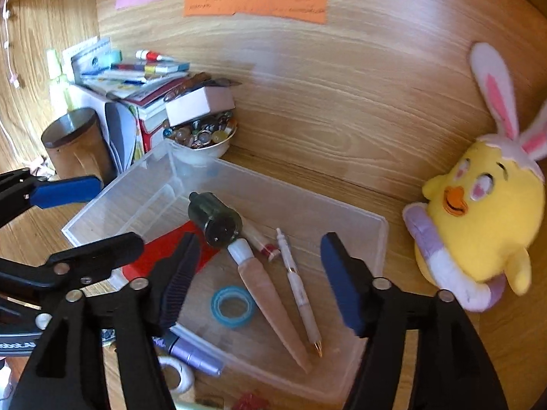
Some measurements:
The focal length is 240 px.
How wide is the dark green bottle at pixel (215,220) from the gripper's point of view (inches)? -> 1.3 inches
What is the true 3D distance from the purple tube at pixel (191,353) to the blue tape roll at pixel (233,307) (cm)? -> 6.2 centimetres
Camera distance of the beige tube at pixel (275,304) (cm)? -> 18.7 centimetres
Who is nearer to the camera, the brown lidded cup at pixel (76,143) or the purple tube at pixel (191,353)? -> The purple tube
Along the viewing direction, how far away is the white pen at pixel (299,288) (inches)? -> 8.0 inches
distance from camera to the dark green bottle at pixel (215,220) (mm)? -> 215 millimetres
